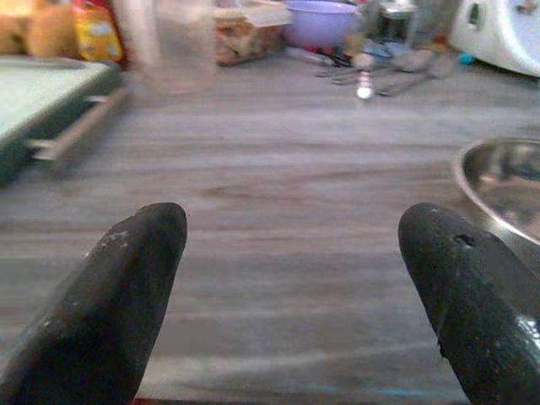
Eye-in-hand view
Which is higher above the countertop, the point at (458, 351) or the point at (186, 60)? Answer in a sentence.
The point at (458, 351) is higher.
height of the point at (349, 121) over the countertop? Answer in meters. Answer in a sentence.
It's 0.000 metres up.
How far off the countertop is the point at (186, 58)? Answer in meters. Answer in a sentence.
It's 0.034 metres up.
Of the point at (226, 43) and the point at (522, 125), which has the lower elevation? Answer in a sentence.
It's the point at (522, 125).
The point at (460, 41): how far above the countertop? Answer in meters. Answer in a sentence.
It's 0.023 metres up.
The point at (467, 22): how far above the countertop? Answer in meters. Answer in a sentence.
It's 0.052 metres up.
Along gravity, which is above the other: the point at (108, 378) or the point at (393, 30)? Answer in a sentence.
It's the point at (108, 378).
